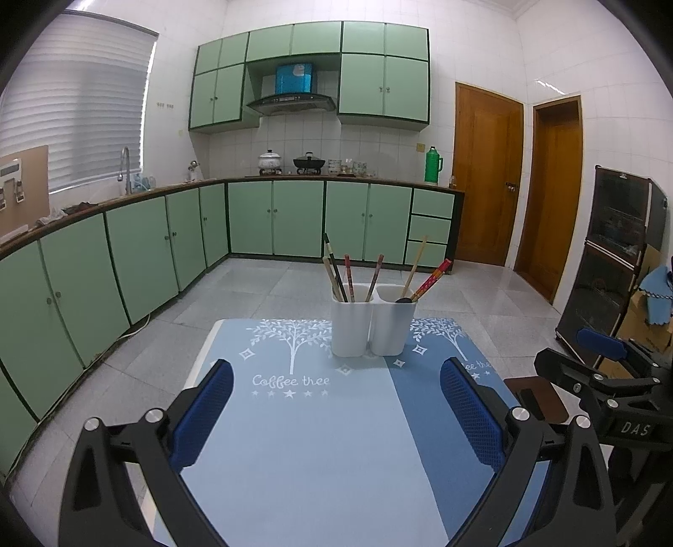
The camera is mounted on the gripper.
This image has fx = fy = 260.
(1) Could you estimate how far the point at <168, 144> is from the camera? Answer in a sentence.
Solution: From the lens, the point at <168, 144> is about 5.9 feet away.
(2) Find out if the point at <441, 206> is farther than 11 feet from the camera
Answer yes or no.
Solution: no
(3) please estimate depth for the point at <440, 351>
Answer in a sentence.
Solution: Measured from the camera, the point at <440, 351> is 1.7 feet away.
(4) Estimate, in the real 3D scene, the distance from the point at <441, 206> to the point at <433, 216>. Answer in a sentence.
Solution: Taking depth into account, the point at <441, 206> and the point at <433, 216> are 0.4 feet apart.
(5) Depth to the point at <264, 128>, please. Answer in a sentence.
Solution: The camera sees the point at <264, 128> at a depth of 7.8 feet.
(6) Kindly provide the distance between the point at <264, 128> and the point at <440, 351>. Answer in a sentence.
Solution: The vector from the point at <264, 128> to the point at <440, 351> has a length of 9.3 feet.
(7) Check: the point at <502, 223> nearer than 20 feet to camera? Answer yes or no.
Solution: yes
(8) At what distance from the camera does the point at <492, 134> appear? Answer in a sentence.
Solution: The camera is separated from the point at <492, 134> by 6.9 feet.
